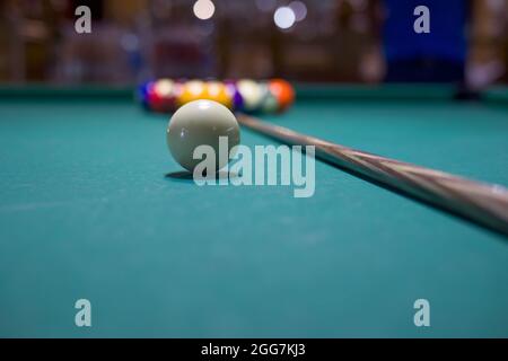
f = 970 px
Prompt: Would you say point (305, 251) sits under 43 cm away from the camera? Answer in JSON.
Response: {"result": false}

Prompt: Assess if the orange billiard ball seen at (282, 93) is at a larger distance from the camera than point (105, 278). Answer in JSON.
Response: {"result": true}

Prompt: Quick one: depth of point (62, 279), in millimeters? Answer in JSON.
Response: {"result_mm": 731}

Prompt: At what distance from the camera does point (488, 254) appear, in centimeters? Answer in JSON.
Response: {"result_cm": 75.9}

